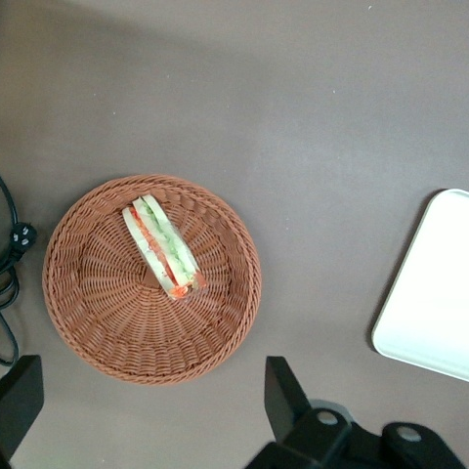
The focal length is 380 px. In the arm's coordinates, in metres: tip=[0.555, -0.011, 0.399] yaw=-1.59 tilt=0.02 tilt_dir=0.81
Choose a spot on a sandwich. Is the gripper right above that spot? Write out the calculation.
Sandwich: at (162, 246)
Where the gripper would land: (177, 245)
Gap right in the picture: about -0.017 m
Gap up in the picture: about -0.002 m
Picture right, in the arm's axes = (cos(yaw), sin(yaw)) = (cos(-1.59), sin(-1.59)) = (-0.019, -1.000)
Picture up, in the arm's axes = (-sin(yaw), cos(yaw)) = (1.000, -0.019)
Move = gap right * picture right + gap up * picture up = -0.017 * (-0.019, -1.000) + (-0.002) * (1.000, -0.019) = (-0.002, 0.017) m
New position = tip + move = (0.555, -0.011) + (-0.002, 0.017) = (0.553, 0.006) m
Distance to move = sqrt((-0.002)^2 + 0.017^2) = 0.017 m
Lined up (within 0.02 m)? 0.017 < 0.02, so yes
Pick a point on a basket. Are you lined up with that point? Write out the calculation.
Basket: at (86, 322)
Where the gripper would land: (177, 245)
Gap right in the picture: about -0.138 m
Gap up in the picture: about -0.128 m
Picture right, in the arm's axes = (cos(yaw), sin(yaw)) = (cos(-1.59), sin(-1.59)) = (-0.019, -1.000)
Picture up, in the arm's axes = (-sin(yaw), cos(yaw)) = (1.000, -0.019)
Move = gap right * picture right + gap up * picture up = -0.138 * (-0.019, -1.000) + (-0.128) * (1.000, -0.019) = (-0.125, 0.140) m
New position = tip + move = (0.555, -0.011) + (-0.125, 0.140) = (0.430, 0.129) m
Distance to move = sqrt((-0.125)^2 + 0.140^2) = 0.188 m
Lined up (within 0.02 m)? 0.188 >= 0.02, so no
